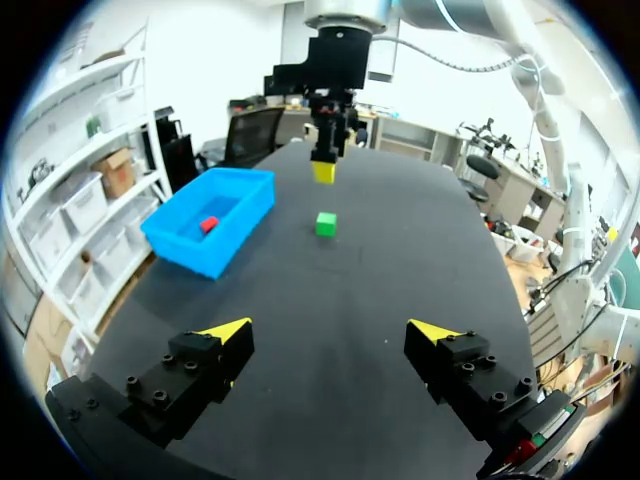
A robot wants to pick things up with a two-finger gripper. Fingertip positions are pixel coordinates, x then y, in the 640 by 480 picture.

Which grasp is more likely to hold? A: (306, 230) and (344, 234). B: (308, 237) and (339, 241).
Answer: A

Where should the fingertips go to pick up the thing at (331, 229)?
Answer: [[311, 226], [340, 230]]

